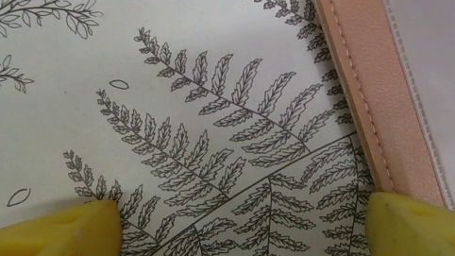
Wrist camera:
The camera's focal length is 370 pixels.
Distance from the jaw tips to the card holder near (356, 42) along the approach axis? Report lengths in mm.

21 millimeters

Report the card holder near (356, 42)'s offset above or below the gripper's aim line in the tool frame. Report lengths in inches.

up 1.5 inches

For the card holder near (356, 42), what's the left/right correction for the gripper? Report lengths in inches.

right 1.2 inches

